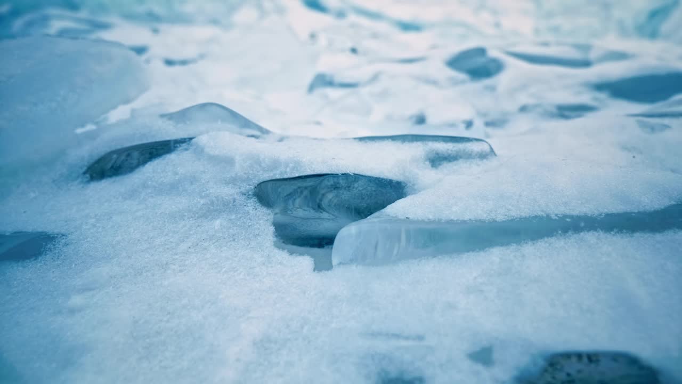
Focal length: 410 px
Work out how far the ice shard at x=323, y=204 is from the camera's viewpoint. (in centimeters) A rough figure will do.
58 centimeters
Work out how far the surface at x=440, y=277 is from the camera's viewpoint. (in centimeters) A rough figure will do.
46 centimeters
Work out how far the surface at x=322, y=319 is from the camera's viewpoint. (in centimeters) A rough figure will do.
44 centimeters
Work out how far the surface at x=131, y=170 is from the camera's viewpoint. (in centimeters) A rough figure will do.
68 centimeters
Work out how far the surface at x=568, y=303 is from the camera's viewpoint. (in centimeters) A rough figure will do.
42 centimeters
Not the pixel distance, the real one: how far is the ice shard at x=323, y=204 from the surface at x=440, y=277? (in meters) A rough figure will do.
0.20 meters
